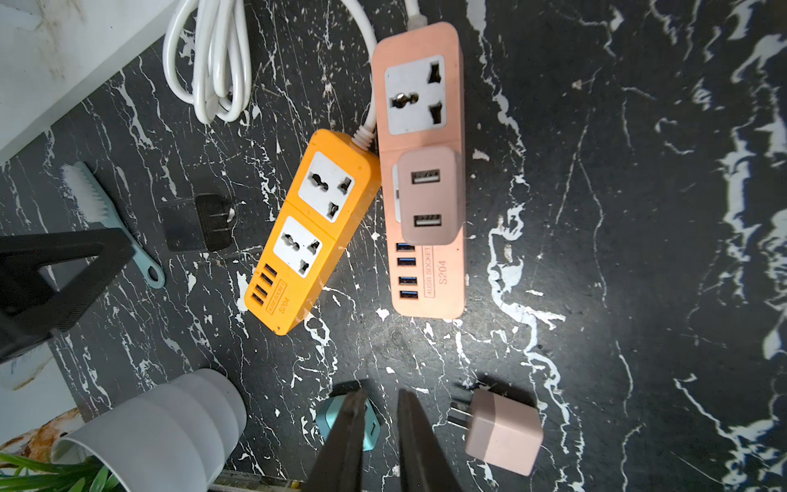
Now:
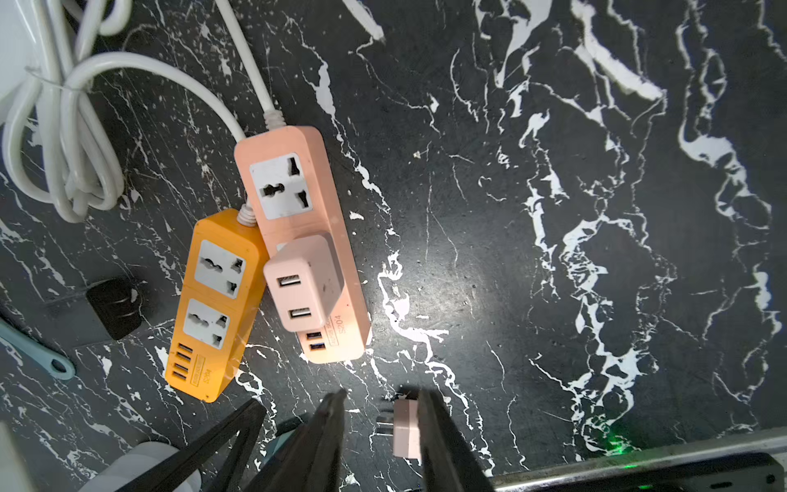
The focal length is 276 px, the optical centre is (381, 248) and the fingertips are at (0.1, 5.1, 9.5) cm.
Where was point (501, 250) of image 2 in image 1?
[669, 222]
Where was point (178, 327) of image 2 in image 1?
[268, 247]
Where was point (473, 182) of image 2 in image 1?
[648, 125]
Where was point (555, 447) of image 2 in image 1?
out of view
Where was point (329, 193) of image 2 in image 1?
[461, 117]
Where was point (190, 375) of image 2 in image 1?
[268, 301]
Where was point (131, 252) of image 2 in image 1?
[239, 170]
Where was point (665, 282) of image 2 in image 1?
out of view
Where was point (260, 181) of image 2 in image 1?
[393, 88]
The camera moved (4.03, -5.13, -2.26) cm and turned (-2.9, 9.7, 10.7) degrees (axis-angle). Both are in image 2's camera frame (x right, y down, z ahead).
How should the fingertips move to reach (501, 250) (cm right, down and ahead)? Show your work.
Match in image 1: (669, 222)
Lens distortion: small
With the camera's turn undone = (669, 222) rotated by (2.9, -9.7, -10.7) degrees = (578, 170)
Disparity in y = 170 - 250 = -80 px
Pixels from centre = 170 - 248 = -78 px
Depth = (focal length * move down - pixels from centre * move ahead) / disparity = (276 * (-5.13) - (-78) * (-2.26)) / (-80) = (-1415.88 - 176.28) / (-80) = -1592.16 / (-80) = 19.9 cm
Right of the camera = (x - centre x) * depth / focal length = (501 - 381) * 19.9 / 276 = 8.7 cm
Down from the camera = (y - centre y) * depth / focal length = (250 - 248) * 19.9 / 276 = 0.1 cm
Offset = (right, down, depth) - fingertips = (8.7, 0.1, 19.9) - (0.1, 5.1, 9.5) = (8.6, -5.0, 10.4) cm
Is that point where the fingertips would close? no
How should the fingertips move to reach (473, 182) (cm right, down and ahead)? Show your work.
Match in image 1: (648, 125)
Lens distortion: small
With the camera's turn undone = (648, 125) rotated by (2.9, -9.7, -10.7) degrees = (551, 86)
Disparity in y = 86 - 182 = -96 px
Pixels from centre = 86 - 248 = -162 px
Depth = (focal length * move down - pixels from centre * move ahead) / disparity = (276 * (-5.13) - (-162) * (-2.26)) / (-96) = (-1415.88 - 366.12) / (-96) = -1782 / (-96) = 18.6 cm
Right of the camera ~ 6.2 cm
Down from the camera ~ -4.2 cm
Offset = (right, down, depth) - fingertips = (6.2, -4.2, 18.6) - (0.1, 5.1, 9.5) = (6.1, -9.3, 9.1) cm
Is that point where the fingertips would close? no
